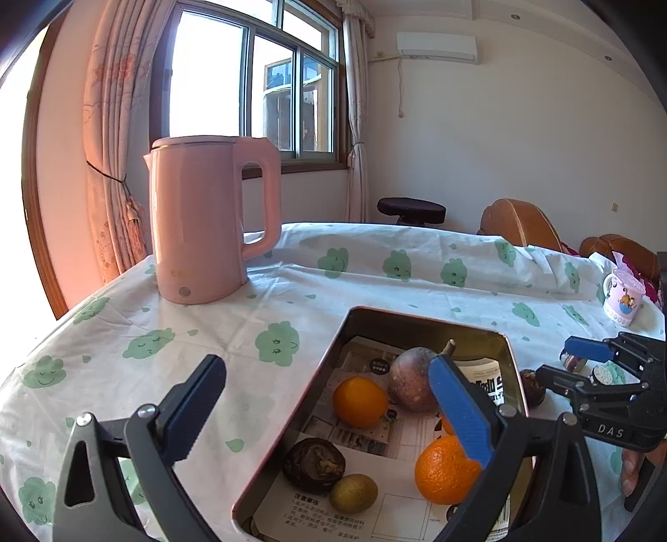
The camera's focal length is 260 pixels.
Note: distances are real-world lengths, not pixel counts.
how far the spot at (236, 408) from the spot at (244, 146)
No need to be exact.
Answer: The direct distance between the spot at (236, 408) and the spot at (244, 146) works out to 29 centimeters.
camera to the spot at (236, 237) distance pls
No need to be exact.
Answer: The depth of the spot at (236, 237) is 32 centimeters.
Give me the range from the camera to the spot at (292, 159). No need to be exact.
Answer: The distance between the lens and the spot at (292, 159) is 165 centimeters.
closer one? the spot at (509, 224) / the spot at (215, 394)
Answer: Between the spot at (215, 394) and the spot at (509, 224), the nearer to the camera turns out to be the spot at (215, 394).
